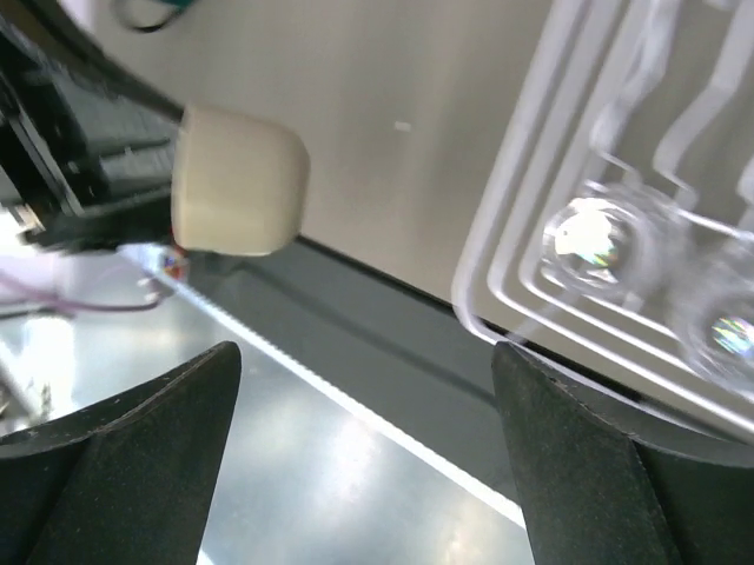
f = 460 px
Prompt: Does the end effector need a leftward or rightward shift to align with the dish rack at (603, 55)?
(a) right
(b) left
Response: (a)

Prompt: how far do the fingers have to go forward to get to the dish rack at (603, 55)
(a) 20.2 centimetres
(b) 10.9 centimetres
(c) 37.7 centimetres
Response: (a)

